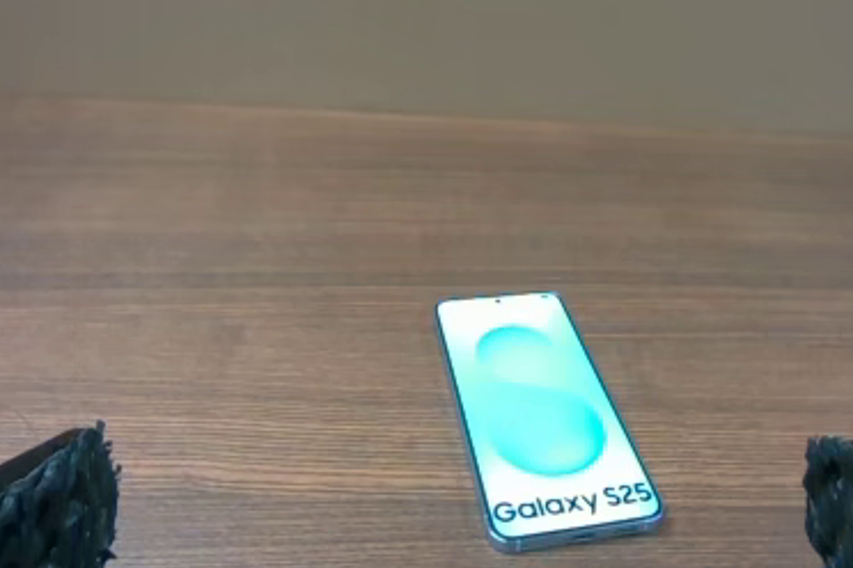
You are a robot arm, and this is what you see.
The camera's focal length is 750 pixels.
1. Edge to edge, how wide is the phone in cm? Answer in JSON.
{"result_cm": 6.9}
